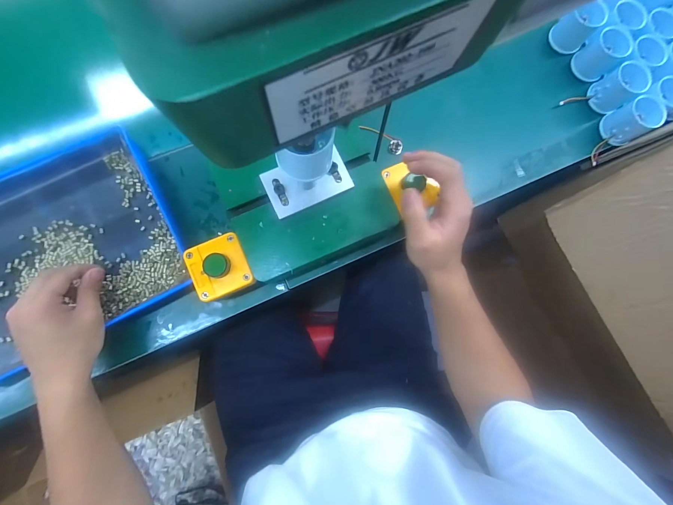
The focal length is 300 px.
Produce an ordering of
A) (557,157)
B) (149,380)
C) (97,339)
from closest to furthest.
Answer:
(97,339) → (557,157) → (149,380)

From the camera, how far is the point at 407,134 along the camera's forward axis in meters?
0.458

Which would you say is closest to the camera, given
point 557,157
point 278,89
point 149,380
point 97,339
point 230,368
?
point 278,89

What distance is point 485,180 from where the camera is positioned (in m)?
0.461

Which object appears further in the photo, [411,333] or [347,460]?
[411,333]

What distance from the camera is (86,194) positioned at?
16.04 inches

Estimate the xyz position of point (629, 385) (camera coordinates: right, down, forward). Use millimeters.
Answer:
(422, 191, 429)

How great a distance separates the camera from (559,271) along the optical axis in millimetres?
479

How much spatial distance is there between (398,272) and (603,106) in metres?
0.420

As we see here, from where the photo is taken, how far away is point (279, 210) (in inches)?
13.85

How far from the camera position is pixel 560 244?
44.0cm

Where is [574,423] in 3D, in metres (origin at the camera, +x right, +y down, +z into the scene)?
(0.267, 0.192, 0.335)

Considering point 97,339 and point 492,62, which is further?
point 492,62

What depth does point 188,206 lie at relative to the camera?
0.418m

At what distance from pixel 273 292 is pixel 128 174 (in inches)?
10.22

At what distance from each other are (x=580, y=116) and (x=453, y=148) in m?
0.228

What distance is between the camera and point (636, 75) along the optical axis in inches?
17.83

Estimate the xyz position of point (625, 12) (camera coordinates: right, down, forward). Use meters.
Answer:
(0.446, -0.369, 0.459)

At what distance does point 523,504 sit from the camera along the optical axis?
0.251 metres

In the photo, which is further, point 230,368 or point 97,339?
point 230,368

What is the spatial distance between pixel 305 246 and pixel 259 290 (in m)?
0.107

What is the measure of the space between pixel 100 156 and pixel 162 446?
735mm

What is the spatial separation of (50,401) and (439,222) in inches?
17.25
